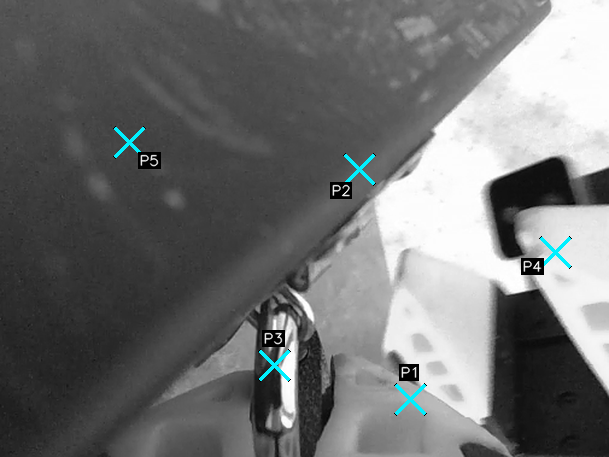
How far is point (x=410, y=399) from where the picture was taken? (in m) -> 0.076 metres
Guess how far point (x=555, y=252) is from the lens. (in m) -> 0.123 metres
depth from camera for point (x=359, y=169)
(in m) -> 0.061 metres
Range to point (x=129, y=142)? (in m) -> 0.050 metres
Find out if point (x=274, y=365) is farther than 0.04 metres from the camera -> yes
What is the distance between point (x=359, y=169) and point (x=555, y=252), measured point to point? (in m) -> 0.085 metres
